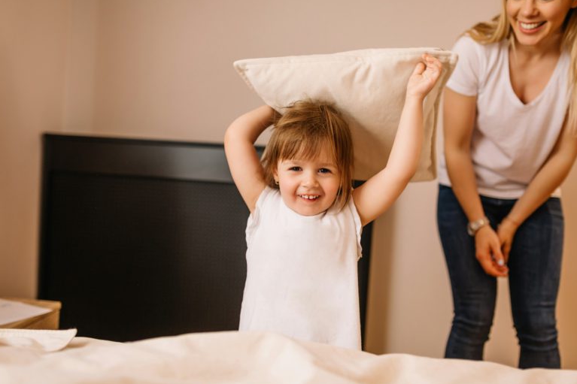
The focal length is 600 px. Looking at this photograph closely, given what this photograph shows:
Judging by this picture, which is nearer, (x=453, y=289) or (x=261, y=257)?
(x=261, y=257)

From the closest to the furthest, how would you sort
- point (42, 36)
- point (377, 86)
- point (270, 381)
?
point (270, 381)
point (377, 86)
point (42, 36)

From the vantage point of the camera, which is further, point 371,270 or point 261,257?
point 371,270

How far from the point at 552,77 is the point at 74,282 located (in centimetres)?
151

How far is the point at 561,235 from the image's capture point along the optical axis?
4.93 feet

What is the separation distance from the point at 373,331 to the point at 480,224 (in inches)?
29.5

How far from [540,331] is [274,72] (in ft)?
3.02

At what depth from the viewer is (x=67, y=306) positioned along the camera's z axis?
194 centimetres

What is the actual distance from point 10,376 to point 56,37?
1651 millimetres

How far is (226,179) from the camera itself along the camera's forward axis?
1832 mm

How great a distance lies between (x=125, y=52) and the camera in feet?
6.91

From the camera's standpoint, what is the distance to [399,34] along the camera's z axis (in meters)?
1.96

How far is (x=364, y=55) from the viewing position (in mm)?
1143

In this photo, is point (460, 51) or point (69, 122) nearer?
point (460, 51)

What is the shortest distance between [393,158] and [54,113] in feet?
4.46

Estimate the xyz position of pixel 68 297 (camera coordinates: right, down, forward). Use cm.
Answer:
(-71, 34, 194)

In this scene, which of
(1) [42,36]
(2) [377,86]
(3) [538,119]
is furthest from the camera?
(1) [42,36]

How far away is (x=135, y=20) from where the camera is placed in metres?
2.09

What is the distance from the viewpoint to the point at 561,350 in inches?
80.7

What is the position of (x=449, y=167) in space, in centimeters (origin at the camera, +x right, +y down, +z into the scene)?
(40, -6, 148)

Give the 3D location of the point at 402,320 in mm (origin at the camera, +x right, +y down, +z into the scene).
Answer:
(394, 443, 2078)

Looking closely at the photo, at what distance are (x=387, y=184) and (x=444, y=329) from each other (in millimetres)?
1075

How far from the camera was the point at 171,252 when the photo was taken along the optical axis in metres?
1.88
